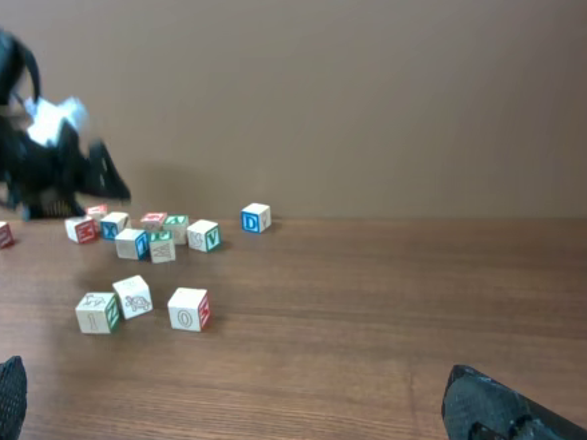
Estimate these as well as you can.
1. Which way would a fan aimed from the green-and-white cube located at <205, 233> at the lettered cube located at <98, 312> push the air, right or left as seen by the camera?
left
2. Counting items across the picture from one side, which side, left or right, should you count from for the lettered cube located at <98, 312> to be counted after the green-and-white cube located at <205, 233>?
right
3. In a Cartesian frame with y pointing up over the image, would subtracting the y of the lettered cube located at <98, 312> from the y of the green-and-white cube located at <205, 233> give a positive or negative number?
positive
